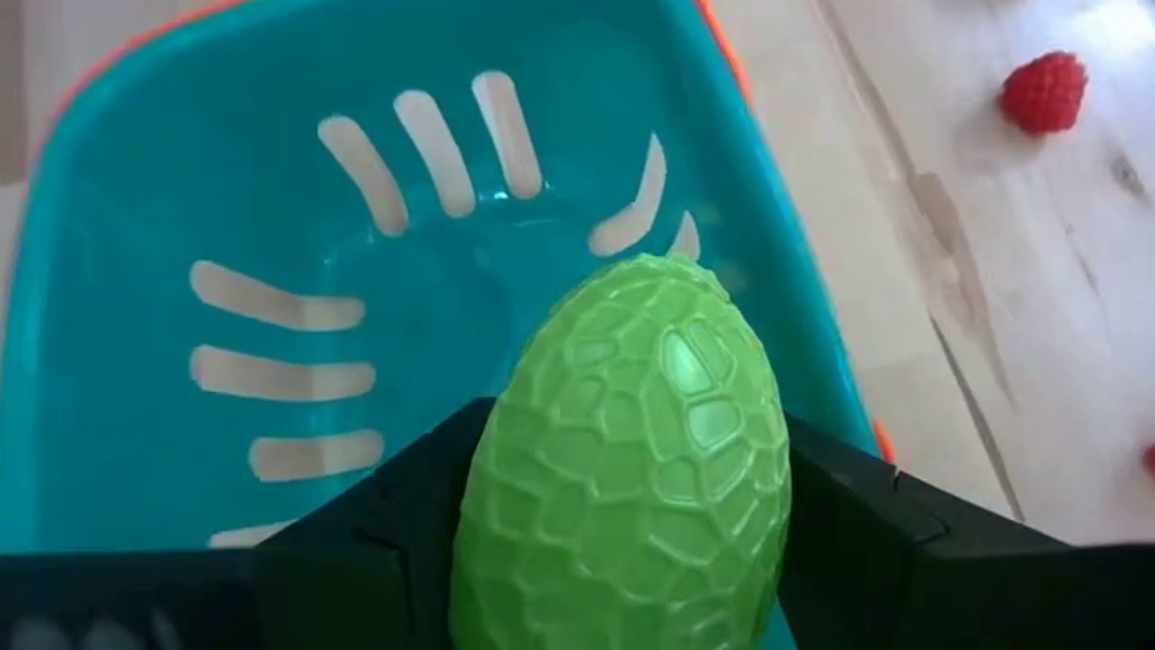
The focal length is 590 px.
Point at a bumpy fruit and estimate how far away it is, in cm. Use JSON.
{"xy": [621, 472], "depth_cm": 6.9}
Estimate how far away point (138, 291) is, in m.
0.15
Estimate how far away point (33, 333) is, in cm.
12.1
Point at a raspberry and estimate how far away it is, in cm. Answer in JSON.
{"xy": [1045, 91], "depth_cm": 20.3}
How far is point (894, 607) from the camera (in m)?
0.06
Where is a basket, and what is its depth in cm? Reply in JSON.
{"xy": [109, 362], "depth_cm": 13.5}
